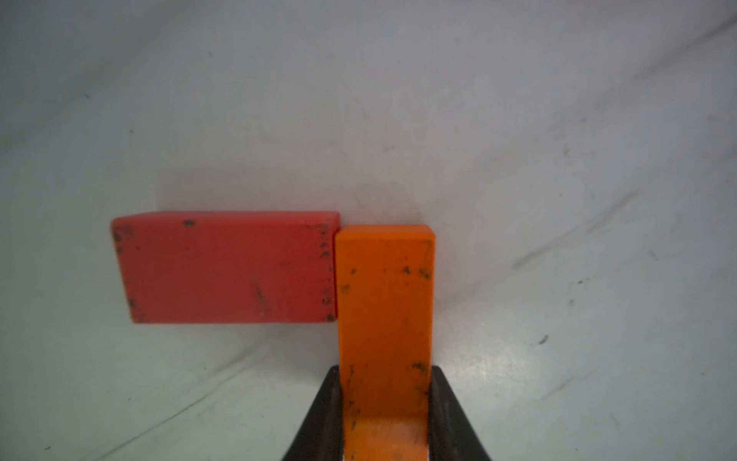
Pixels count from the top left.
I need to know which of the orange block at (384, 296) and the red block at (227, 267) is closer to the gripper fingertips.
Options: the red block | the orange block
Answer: the orange block
